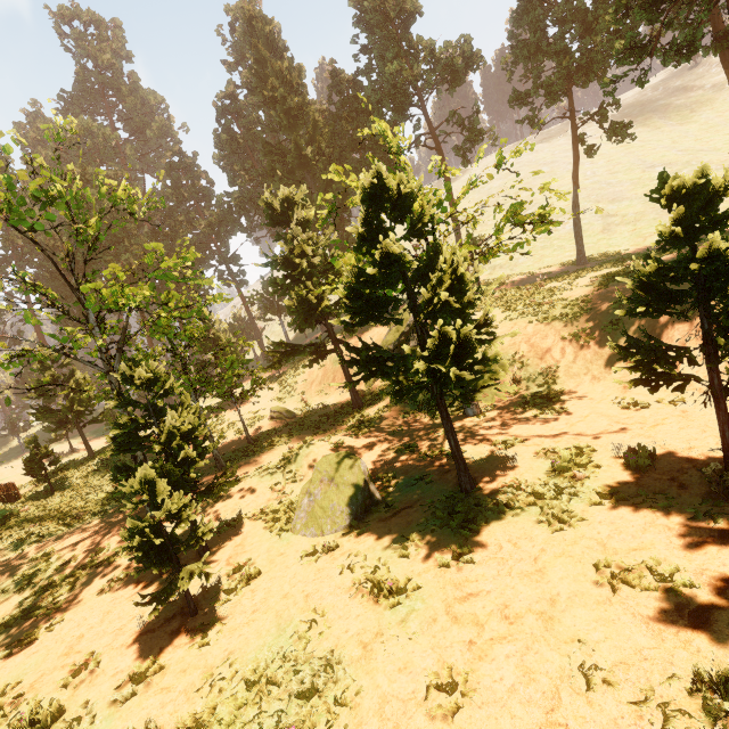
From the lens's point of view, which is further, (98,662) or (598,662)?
(98,662)

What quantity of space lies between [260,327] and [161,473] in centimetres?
6586

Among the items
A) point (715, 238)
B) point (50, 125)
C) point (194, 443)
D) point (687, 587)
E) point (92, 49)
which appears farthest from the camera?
point (92, 49)

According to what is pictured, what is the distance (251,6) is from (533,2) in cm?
2728

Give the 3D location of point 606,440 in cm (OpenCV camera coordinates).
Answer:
(697, 218, 1050)

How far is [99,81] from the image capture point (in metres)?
55.5

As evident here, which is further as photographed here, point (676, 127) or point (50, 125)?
point (676, 127)

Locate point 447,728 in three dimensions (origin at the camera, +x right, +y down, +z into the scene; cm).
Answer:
(106, 467, 468)

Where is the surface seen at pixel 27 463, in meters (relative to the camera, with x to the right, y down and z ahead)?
(-19.36, 5.67, 20.97)

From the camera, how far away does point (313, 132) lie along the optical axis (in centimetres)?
3697

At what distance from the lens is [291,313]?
23547mm

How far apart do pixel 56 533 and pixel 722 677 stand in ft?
68.2

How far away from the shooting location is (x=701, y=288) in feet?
22.9

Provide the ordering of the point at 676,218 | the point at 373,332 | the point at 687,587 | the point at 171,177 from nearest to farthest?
1. the point at 687,587
2. the point at 676,218
3. the point at 373,332
4. the point at 171,177

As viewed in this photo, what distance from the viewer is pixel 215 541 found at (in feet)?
38.3

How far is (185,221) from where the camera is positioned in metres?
44.8

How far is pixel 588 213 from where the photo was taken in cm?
4184

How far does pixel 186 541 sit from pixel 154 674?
232cm

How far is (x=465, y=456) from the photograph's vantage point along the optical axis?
12094 millimetres

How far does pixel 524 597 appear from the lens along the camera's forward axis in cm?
621

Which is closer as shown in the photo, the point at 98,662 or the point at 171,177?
the point at 98,662

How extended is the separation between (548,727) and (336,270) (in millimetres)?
20665

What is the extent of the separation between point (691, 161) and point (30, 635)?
6672 centimetres
